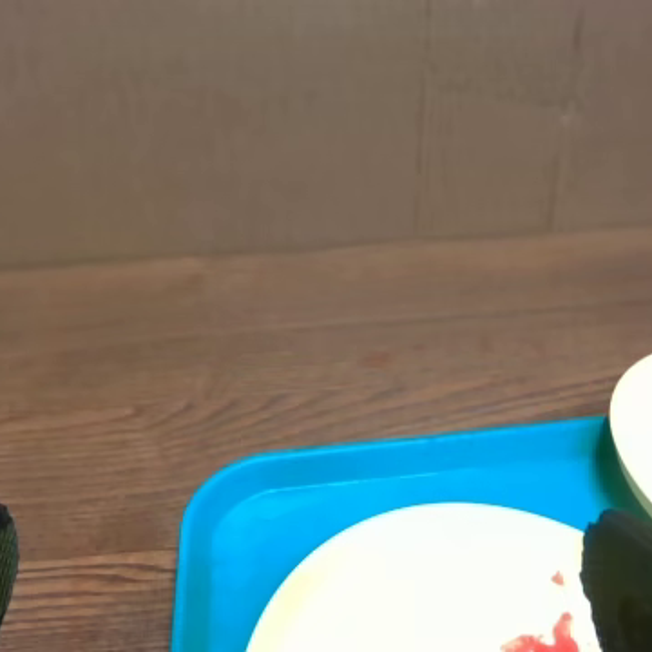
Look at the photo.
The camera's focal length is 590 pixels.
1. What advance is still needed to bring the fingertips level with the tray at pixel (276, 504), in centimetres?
Around 17.3 centimetres forward.
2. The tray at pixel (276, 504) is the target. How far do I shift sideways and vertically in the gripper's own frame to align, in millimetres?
The gripper should go 14 millimetres left and 153 millimetres down.
